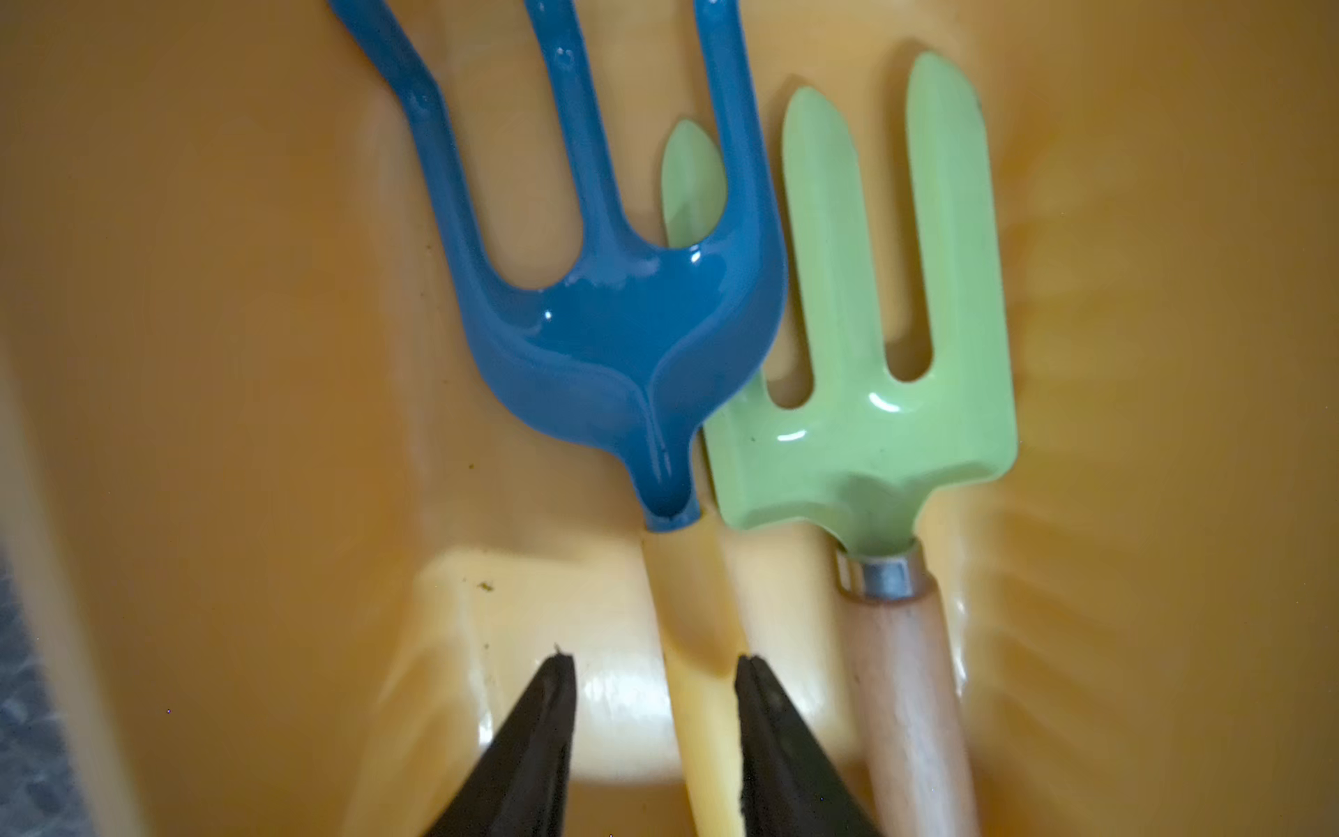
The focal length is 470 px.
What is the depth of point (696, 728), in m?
0.103
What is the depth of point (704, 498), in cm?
11.7
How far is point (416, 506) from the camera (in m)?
0.110
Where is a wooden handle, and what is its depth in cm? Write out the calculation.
Position in the image: (895, 635)
Edges: (861, 723), (958, 707)
Span in pixels = √((958 - 861)² + (723 - 707)²) = 98 px
Physical span ≈ 2.2 cm
Distance from the camera = focal length · physical span / span in pixels = 470 · 2.2 / 98 = 10.6 cm
